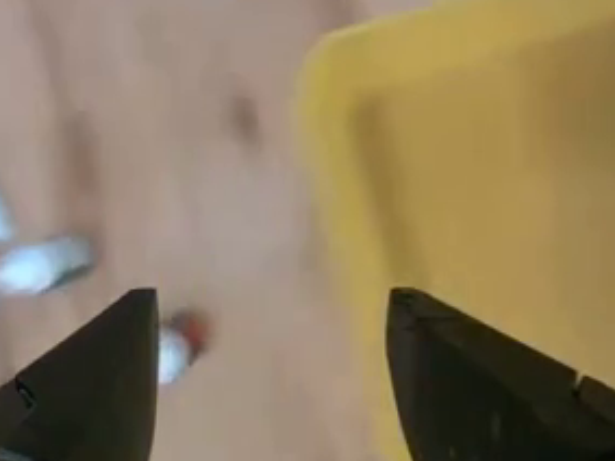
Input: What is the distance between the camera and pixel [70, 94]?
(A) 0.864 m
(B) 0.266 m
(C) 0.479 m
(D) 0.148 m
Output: B
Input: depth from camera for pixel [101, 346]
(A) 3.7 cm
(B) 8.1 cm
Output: B
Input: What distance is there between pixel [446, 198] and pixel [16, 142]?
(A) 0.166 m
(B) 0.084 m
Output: A
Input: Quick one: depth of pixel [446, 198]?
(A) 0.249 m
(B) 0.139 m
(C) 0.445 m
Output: A
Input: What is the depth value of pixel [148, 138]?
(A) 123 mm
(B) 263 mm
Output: B
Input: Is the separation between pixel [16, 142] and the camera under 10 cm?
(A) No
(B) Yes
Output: A
